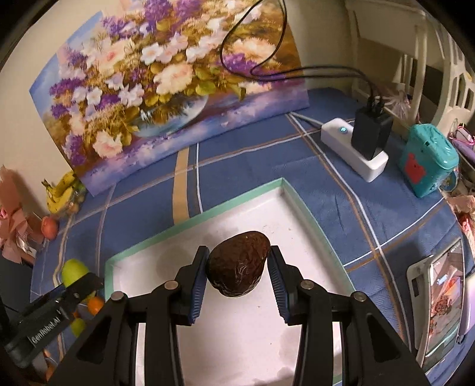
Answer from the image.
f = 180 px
> I'd like to know the width of the dark brown avocado. Give it in cm.
~3.2 cm
> Which one is more in the foreground, the flower painting or the dark brown avocado?
the dark brown avocado
> From where this photo was taken, how far away is the tray (cm)?
~16.3 cm
